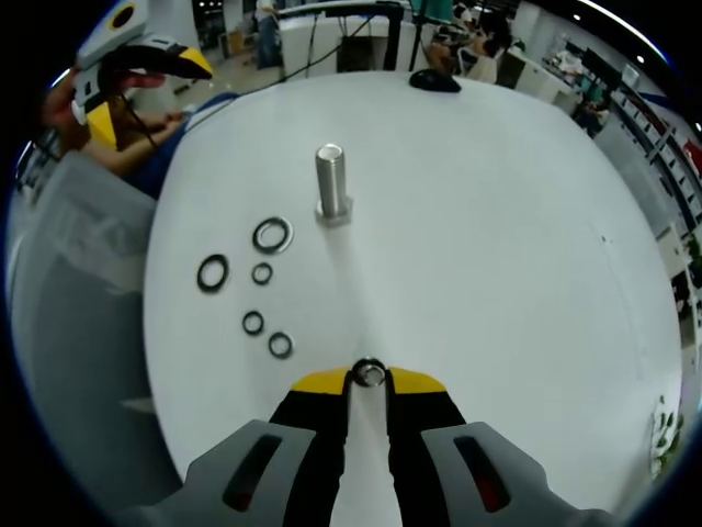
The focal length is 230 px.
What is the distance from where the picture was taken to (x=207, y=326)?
0.495ft

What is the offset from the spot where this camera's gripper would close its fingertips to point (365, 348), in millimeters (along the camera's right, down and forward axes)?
(1, -8, 25)

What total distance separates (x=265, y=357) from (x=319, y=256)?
0.085 meters

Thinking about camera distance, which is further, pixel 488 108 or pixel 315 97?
pixel 488 108

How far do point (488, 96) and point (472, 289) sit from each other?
0.492 meters

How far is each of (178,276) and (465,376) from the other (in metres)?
0.253

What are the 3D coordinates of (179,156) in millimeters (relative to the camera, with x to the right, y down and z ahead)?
(-269, -168, 241)

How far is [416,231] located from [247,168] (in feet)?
0.628

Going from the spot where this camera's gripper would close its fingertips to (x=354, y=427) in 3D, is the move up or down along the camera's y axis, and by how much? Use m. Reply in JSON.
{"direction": "down", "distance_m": 0.042}

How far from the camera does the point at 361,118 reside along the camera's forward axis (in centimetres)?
26.4

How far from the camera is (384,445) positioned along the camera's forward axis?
0.400 ft

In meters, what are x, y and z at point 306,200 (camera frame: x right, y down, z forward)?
(-0.047, -0.062, 0.201)

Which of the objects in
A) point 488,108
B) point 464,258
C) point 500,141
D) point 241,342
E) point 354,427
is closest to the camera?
point 354,427

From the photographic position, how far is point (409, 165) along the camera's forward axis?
0.735 ft

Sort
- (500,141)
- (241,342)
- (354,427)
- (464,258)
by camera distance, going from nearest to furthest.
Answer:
(354,427) → (241,342) → (464,258) → (500,141)

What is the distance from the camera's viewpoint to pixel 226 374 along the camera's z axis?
0.450 ft

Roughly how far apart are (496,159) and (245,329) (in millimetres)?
336

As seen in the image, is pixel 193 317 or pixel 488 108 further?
pixel 488 108

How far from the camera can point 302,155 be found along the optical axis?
228 mm

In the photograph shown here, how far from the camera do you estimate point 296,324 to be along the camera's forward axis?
156 mm

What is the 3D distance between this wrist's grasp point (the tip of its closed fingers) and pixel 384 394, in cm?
2.7

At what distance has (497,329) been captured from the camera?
0.156m

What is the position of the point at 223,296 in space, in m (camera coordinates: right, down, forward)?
(-0.107, 0.022, 0.161)

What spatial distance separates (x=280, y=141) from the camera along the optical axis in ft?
0.788

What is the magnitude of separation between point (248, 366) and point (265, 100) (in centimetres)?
39.2

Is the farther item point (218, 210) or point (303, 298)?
point (218, 210)

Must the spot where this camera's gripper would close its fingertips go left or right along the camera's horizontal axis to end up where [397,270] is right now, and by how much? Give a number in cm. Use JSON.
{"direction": "right", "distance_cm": 2.5}
